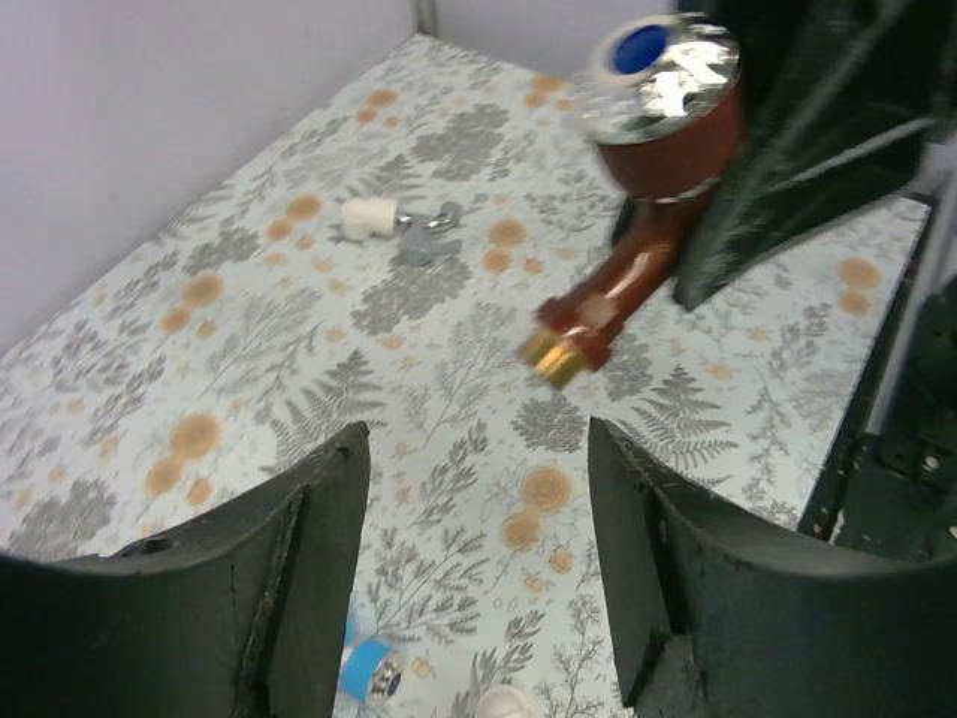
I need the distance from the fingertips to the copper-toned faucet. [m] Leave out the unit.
0.090
